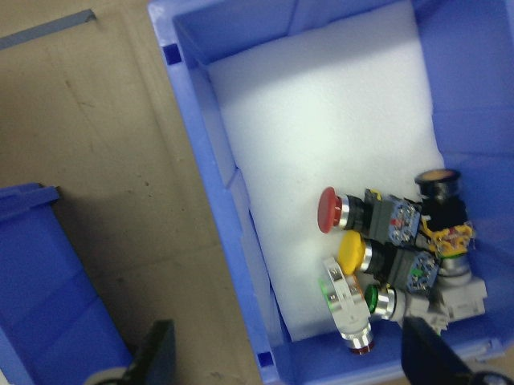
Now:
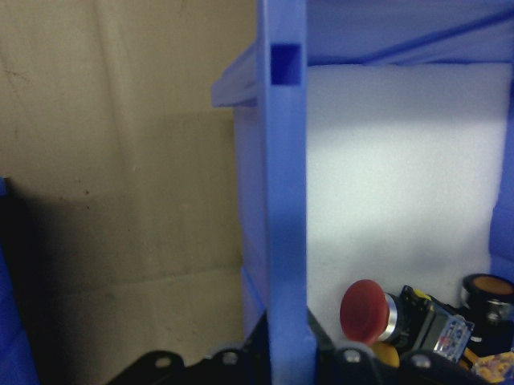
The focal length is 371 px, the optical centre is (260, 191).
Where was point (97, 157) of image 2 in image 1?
[150, 156]
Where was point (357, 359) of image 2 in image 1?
on the gripper
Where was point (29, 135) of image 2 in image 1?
[100, 147]
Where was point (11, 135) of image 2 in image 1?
[88, 149]
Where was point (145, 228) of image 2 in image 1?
[194, 207]
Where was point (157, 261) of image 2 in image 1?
[207, 232]
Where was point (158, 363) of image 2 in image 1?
on the gripper
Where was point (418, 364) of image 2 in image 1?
on the gripper
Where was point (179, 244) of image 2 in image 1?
hidden
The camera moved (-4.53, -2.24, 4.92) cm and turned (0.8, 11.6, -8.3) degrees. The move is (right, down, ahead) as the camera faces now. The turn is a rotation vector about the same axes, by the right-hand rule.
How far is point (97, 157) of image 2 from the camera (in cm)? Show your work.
Same point in image 1: (150, 156)
Lens distortion: small
Corrected for the turn = (150, 156) rotated by (-0.8, -11.6, 8.3) degrees = (69, 136)
Shift in x = 69 - 97 = -28 px
Pixels from centre = 69 - 260 = -191 px
Depth = (focal length × move right - pixels from centre × move ahead) / shift = (371 × (-4.53) - (-191) × 4.92) / (-28) = (-1680.63 - (-939.72)) / (-28) = -740.91 / (-28) = 26.5 cm
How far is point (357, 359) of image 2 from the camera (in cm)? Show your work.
Same point in image 1: it moves with the camera, so can't triangulate
Depth ≈ 11.2 cm
